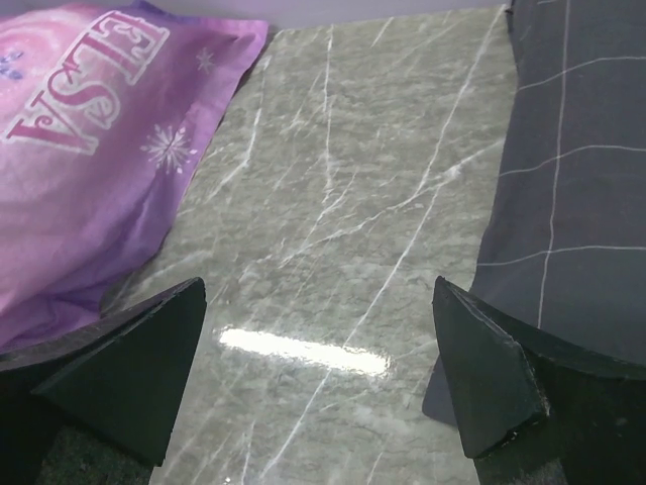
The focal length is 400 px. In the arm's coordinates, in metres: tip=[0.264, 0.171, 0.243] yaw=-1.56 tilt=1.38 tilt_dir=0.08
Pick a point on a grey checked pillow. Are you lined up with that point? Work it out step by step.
Grey checked pillow: at (575, 152)
Spot straight below the gripper: (407, 382)
Gap right in the picture: about 0.162 m
Gap up in the picture: about 0.165 m
Picture right, in the arm's axes = (cos(yaw), sin(yaw)) = (cos(-1.56), sin(-1.56)) = (0.011, -1.000)
Picture up, in the arm's axes = (-sin(yaw), cos(yaw)) = (1.000, 0.011)
Move = gap right * picture right + gap up * picture up = 0.162 * (0.011, -1.000) + 0.165 * (1.000, 0.011) = (0.167, -0.160) m
Target = tip + move = (0.264, 0.171) + (0.167, -0.160) = (0.431, 0.011) m
Length of the move = sqrt(0.167^2 + (-0.160)^2) = 0.231 m
Lined up (within 0.02 m)? 0.231 >= 0.02, so no
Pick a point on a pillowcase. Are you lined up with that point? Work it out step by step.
Pillowcase: at (101, 152)
Spot straight below the gripper: (407, 382)
Gap right in the picture: about -0.321 m
Gap up in the picture: about 0.252 m
Picture right, in the arm's axes = (cos(yaw), sin(yaw)) = (cos(-1.56), sin(-1.56)) = (0.011, -1.000)
Picture up, in the arm's axes = (-sin(yaw), cos(yaw)) = (1.000, 0.011)
Move = gap right * picture right + gap up * picture up = -0.321 * (0.011, -1.000) + 0.252 * (1.000, 0.011) = (0.248, 0.324) m
Target = tip + move = (0.264, 0.171) + (0.248, 0.324) = (0.512, 0.495) m
Length of the move = sqrt(0.248^2 + 0.324^2) = 0.408 m
Lined up (within 0.02 m)? 0.408 >= 0.02, so no
